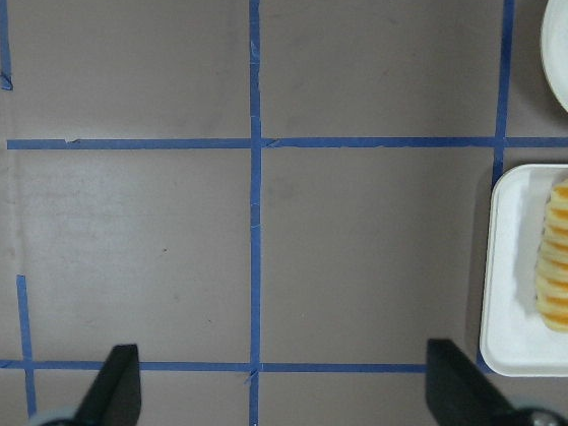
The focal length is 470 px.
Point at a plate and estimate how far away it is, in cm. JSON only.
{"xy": [519, 347], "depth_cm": 48.9}
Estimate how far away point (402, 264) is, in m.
0.481
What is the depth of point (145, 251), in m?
0.486
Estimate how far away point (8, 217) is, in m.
0.482
